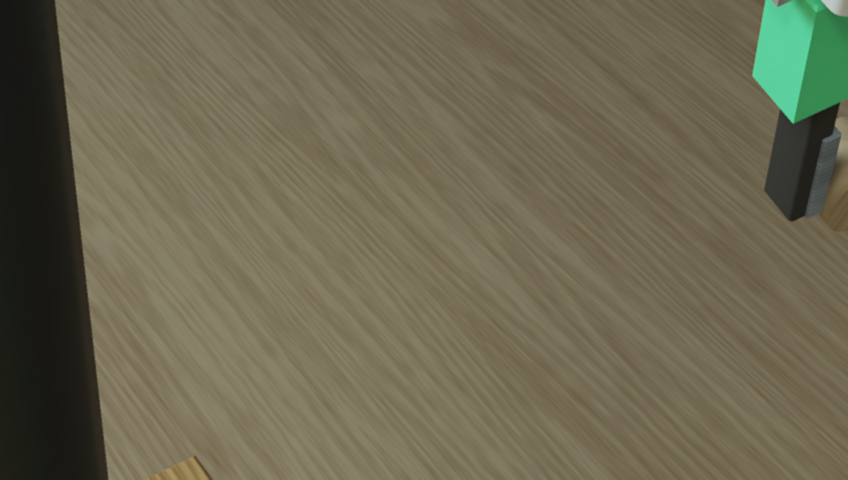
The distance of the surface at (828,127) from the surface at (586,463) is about 125.5 cm.
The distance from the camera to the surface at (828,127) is 57.8 cm.
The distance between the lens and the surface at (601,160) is 216.6 cm.
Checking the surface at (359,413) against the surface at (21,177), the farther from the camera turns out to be the surface at (359,413).
